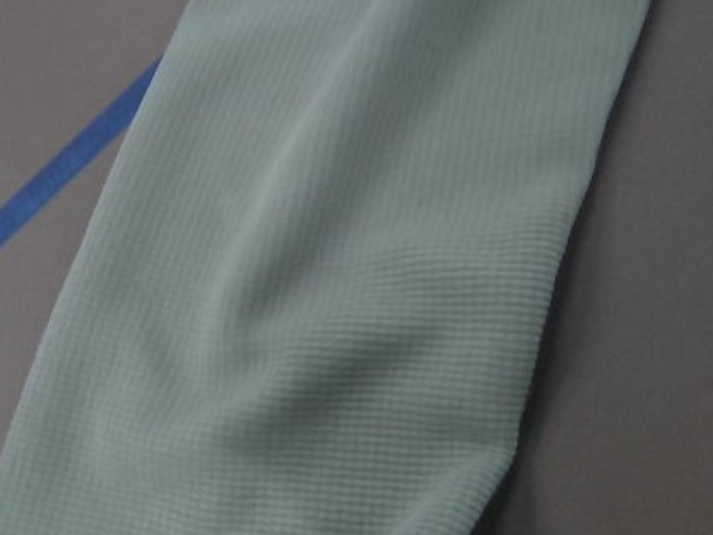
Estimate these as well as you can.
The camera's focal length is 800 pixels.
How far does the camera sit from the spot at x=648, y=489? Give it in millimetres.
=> It's roughly 170 millimetres from the lens.
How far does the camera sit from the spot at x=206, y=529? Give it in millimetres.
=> It's roughly 182 millimetres from the lens.
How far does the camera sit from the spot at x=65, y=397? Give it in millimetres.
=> It's roughly 201 millimetres from the lens.
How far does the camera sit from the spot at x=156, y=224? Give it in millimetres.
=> It's roughly 212 millimetres from the lens.
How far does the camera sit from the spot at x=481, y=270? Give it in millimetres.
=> It's roughly 187 millimetres from the lens.
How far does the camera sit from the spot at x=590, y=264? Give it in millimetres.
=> It's roughly 186 millimetres from the lens.
